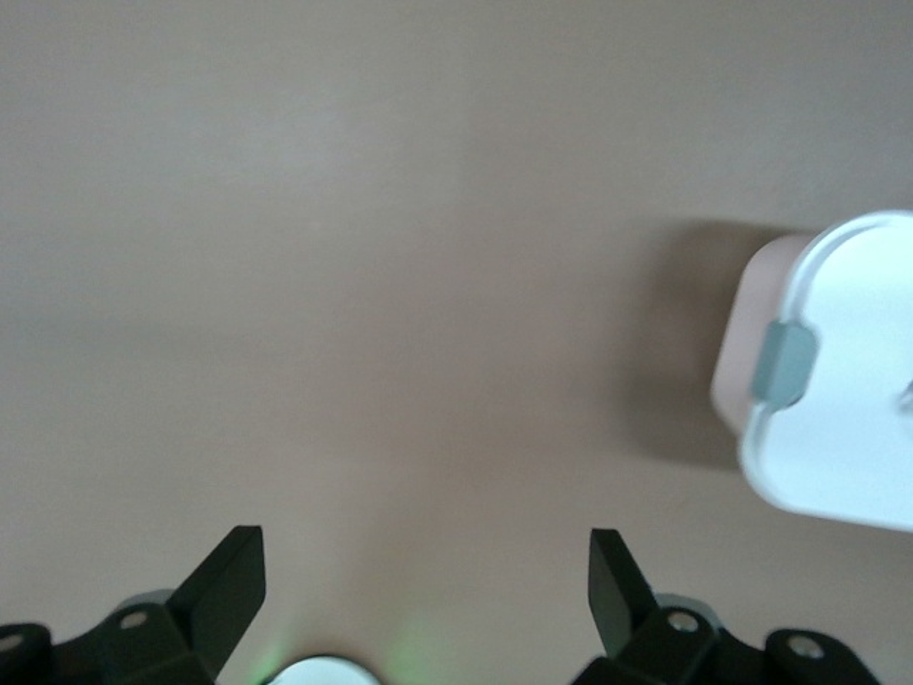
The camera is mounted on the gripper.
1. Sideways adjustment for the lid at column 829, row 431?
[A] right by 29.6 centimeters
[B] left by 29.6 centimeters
A
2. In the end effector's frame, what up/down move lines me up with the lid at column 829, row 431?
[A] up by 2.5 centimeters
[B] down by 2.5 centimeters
B
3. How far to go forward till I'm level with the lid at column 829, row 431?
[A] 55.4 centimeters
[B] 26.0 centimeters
B
